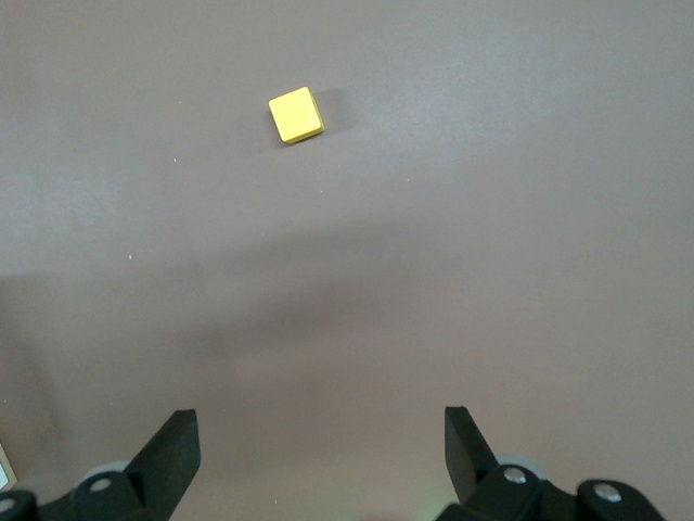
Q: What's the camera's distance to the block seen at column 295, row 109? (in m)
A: about 0.493 m
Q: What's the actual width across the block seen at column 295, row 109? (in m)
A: about 0.053 m
